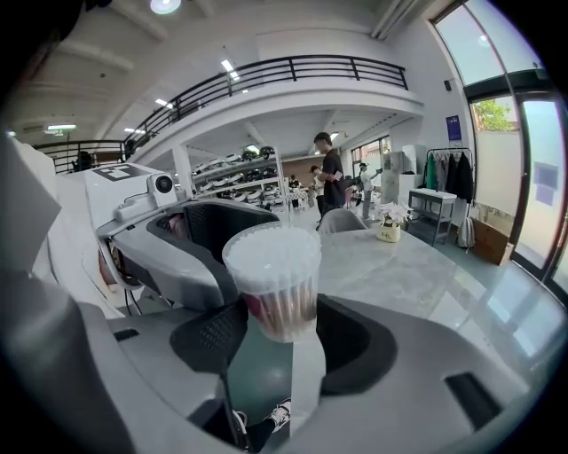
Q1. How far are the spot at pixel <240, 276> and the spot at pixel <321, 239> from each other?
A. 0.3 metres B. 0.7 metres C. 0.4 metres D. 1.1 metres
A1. B

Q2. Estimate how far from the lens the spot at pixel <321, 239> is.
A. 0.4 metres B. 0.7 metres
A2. B

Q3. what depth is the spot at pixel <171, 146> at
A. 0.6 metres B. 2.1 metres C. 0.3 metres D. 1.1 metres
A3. B

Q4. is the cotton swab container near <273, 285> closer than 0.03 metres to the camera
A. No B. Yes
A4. A

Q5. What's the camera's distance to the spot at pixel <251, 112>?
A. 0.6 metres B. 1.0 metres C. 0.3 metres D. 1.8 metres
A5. D

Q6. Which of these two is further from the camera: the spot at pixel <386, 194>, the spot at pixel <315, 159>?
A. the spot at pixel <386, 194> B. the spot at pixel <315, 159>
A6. B

